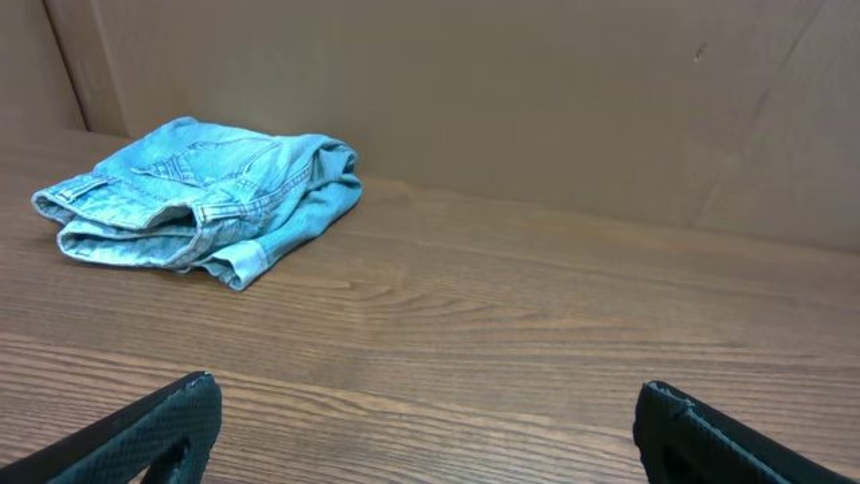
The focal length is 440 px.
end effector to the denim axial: 268 millimeters.
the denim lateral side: Left.
